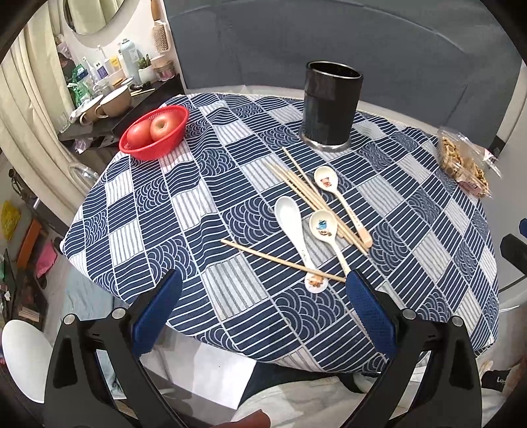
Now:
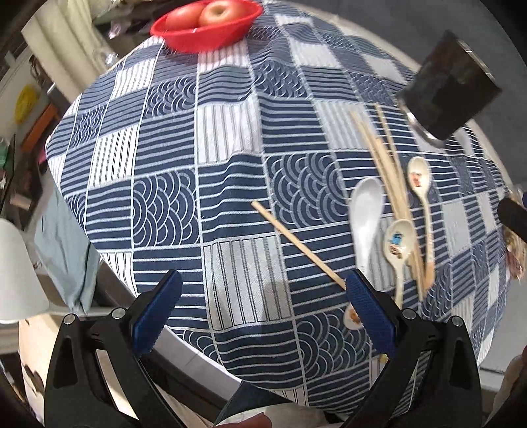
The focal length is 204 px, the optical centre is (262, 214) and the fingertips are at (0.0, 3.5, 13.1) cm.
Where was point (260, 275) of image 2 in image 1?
[239, 279]
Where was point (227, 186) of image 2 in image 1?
[204, 235]
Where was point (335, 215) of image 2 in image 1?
[272, 229]
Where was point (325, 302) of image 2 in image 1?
[288, 281]
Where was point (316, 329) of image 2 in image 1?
[290, 301]
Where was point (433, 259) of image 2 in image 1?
[363, 226]
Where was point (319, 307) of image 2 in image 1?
[285, 285]
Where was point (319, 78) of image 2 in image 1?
[240, 149]
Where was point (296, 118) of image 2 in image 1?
[232, 183]
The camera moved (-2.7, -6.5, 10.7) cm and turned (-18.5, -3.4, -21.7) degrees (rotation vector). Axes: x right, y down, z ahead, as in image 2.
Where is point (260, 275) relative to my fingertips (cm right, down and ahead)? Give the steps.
Match in image 1: (239, 279)
Lens distortion: small
Corrected for the turn = (239, 279) rotated by (18.5, 3.4, 21.7) degrees = (242, 202)
Parallax in y = 202 - 275 = -73 px
Pixels from centre = 202 - 214 = -12 px
Depth = (focal length × move down - pixels from centre × move ahead) / parallax = (204 × (-6.5) - (-12) × 10.7) / (-73) = (-1326 - (-128.4)) / (-73) = -1197.6 / (-73) = 16.4 cm
Right of the camera ≈ -0.2 cm
Down from the camera ≈ 5.1 cm
Offset = (right, down, depth) - fingertips = (-0.2, 5.1, 16.4) - (0.0, 3.5, 13.1) = (-0.2, 1.6, 3.3) cm
Between the fingers? no
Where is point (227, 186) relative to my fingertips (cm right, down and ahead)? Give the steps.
Match in image 1: (204, 235)
Lens distortion: small
Corrected for the turn = (204, 235) rotated by (18.5, 3.4, 21.7) degrees = (224, 149)
Parallax in y = 149 - 186 = -37 px
Pixels from centre = 149 - 214 = -65 px
Depth = (focal length × move down - pixels from centre × move ahead) / parallax = (204 × (-6.5) - (-65) × 10.7) / (-37) = (-1326 - (-695.5)) / (-37) = -630.5 / (-37) = 17.0 cm
Right of the camera = (x - centre x) × depth / focal length = (227 - 262) × 17.0 / 204 = -2.9 cm
Down from the camera = (y - centre y) × depth / focal length = (186 - 214) × 17.0 / 204 = -2.3 cm
Offset = (right, down, depth) - fingertips = (-2.9, -2.3, 17.0) - (0.0, 3.5, 13.1) = (-2.9, -5.8, 3.9) cm
Between the fingers? no
